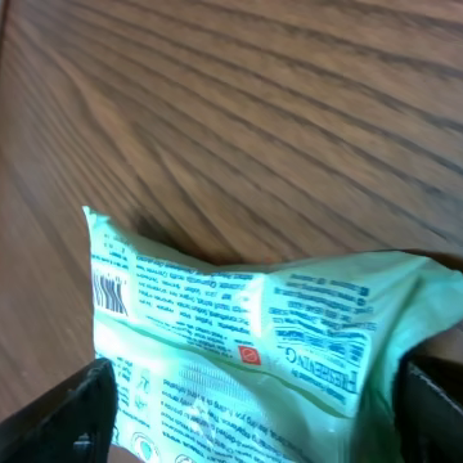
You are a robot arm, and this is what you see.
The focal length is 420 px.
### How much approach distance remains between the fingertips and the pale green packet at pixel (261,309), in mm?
9 millimetres

